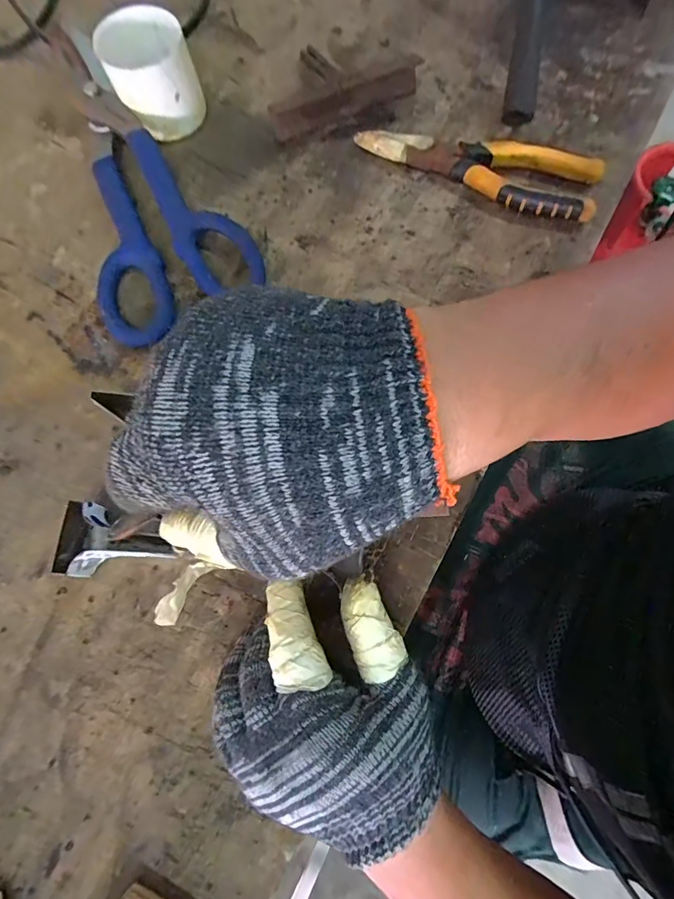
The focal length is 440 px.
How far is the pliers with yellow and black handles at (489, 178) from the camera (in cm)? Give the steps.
Edges: (354, 137), (595, 212)
True size ~ 19.6 cm
Size in the image = sqrt((595 - 354)**2 + (212 - 137)**2) = 252 px
Depth = focal length * true size / size in the image = 440 * 19.6 / 252 = 34.2 cm
